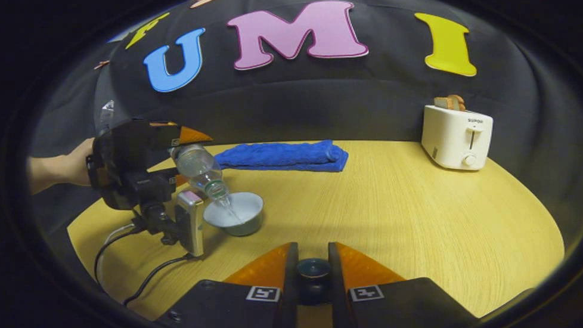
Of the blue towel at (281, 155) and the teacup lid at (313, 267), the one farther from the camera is the blue towel.
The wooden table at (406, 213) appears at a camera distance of 0.255 m.
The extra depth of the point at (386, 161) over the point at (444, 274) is 0.315 m.
